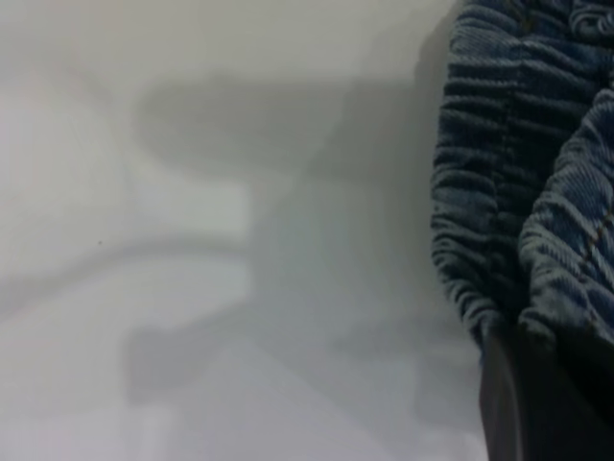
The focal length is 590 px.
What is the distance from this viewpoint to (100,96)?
183 millimetres

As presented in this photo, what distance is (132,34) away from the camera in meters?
0.18

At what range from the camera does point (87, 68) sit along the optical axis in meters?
0.18

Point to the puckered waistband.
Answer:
(498,192)

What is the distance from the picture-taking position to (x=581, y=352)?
0.11m

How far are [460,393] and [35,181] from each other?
0.492ft

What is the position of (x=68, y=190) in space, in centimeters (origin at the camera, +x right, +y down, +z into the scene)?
(-7.5, -1.4, 18.2)

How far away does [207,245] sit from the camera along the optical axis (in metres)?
0.18

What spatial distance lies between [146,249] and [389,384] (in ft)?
0.28

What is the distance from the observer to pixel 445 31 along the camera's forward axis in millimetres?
193

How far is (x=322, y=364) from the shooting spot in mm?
189

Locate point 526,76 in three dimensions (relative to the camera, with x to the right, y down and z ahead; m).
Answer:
(0.060, -0.046, 0.167)

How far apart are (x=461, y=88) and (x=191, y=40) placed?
0.09 m

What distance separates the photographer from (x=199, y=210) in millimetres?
183

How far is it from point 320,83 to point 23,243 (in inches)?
4.12
